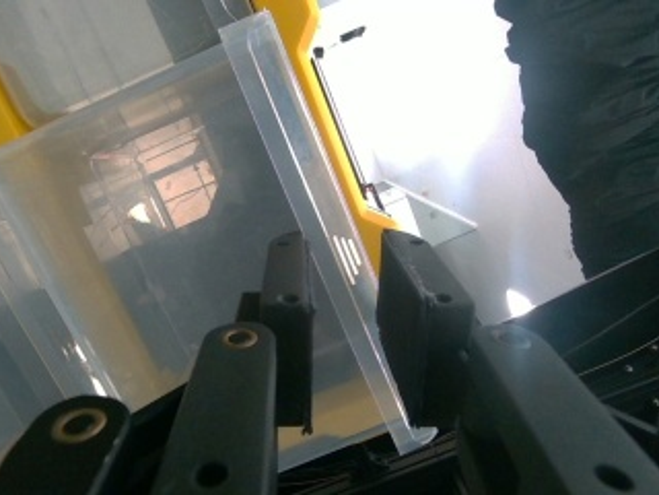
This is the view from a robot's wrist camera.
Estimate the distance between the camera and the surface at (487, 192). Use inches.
Around 109.9 in.
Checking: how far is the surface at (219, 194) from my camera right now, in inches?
Close to 5.2 in.
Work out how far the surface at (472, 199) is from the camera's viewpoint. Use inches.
Its depth is about 110.4 in.
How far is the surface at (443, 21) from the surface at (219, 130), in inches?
Around 103.5 in.
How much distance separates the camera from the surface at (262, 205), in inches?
Estimated at 5.2 in.
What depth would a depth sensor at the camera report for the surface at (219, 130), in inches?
Approximately 4.9 in.
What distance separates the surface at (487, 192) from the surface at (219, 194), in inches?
Best guess: 112.4 in.
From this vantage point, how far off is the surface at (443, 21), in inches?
It's 94.3 in away.
